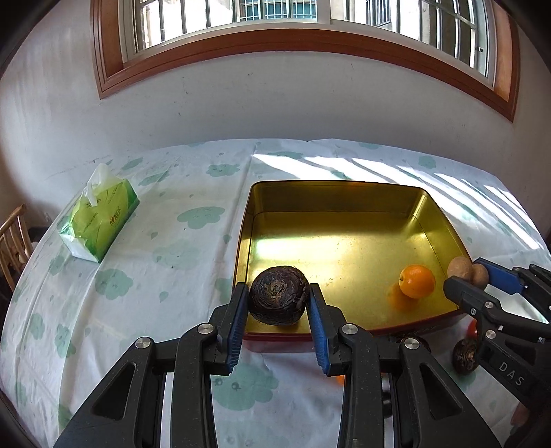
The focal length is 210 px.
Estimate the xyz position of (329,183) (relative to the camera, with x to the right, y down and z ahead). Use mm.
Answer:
(64, -59, 245)

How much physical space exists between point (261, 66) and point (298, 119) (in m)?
0.185

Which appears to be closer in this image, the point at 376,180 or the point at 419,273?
the point at 419,273

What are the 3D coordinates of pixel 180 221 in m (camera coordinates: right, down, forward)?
(-0.135, -0.016, 0.274)

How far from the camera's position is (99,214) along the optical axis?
226 mm

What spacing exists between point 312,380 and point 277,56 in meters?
0.630

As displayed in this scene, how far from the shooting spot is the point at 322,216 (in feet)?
0.884

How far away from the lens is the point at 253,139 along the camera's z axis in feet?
1.459

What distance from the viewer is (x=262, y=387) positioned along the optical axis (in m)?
0.137

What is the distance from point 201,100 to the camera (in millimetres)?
499

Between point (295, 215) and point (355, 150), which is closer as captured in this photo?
point (295, 215)

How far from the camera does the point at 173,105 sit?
506 millimetres

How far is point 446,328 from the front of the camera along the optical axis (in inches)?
6.00

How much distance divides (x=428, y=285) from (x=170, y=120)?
28.93 inches

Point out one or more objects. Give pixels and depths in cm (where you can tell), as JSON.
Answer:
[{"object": "green tissue pack", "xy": [100, 221], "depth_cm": 22.3}, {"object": "gold-lined red tin", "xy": [344, 193], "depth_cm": 25.3}, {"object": "dark wrinkled fruit", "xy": [278, 295], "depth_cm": 10.8}, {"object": "orange", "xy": [417, 281], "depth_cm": 16.6}, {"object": "wooden chair", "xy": [14, 241]}]

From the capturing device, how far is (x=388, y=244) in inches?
9.23

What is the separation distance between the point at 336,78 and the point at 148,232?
0.553 metres

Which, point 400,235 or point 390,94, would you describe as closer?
point 400,235
